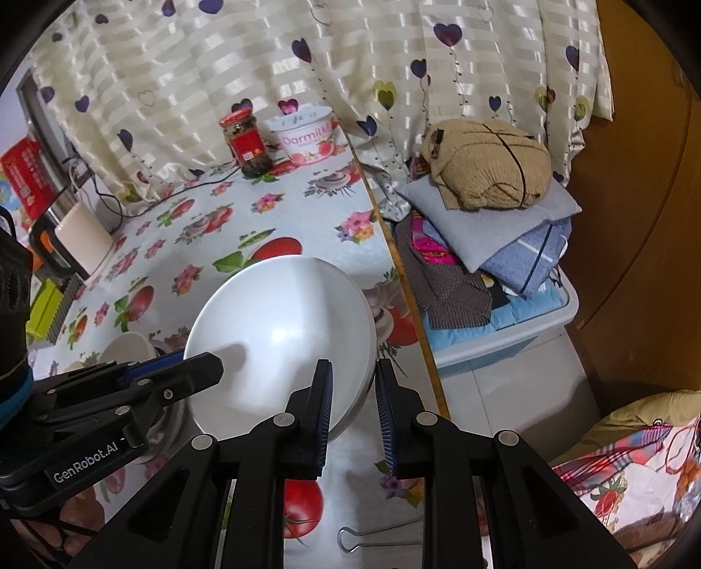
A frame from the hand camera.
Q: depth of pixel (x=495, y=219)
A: 46.7 cm.
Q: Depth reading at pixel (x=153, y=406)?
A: 8.8 cm.
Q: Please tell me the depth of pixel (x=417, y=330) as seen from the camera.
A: 21.3 cm.
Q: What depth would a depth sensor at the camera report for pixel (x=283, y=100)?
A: 46.3 cm.
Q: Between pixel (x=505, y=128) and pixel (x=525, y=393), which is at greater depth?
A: Pixel (x=525, y=393).
